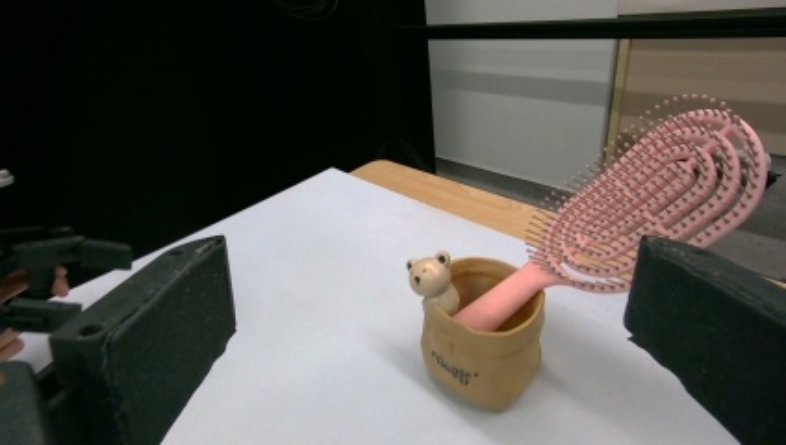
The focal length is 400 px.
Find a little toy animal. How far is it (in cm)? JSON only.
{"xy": [432, 286], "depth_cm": 24.8}
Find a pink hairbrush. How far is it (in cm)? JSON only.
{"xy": [677, 190], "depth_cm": 21.4}
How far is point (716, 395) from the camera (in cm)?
7.3
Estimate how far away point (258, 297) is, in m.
0.41
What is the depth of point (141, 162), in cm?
118.5
